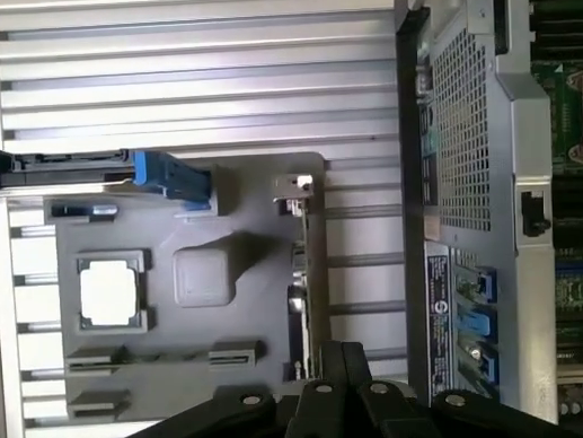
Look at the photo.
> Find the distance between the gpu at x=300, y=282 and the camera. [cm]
28.9 centimeters
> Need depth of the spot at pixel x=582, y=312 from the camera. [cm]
33.4 centimeters
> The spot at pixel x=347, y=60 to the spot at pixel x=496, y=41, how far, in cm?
17.1 centimeters
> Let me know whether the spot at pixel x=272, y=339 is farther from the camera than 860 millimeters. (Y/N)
N
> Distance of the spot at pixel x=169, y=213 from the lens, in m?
0.361 meters
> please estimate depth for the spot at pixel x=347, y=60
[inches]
14.1 inches
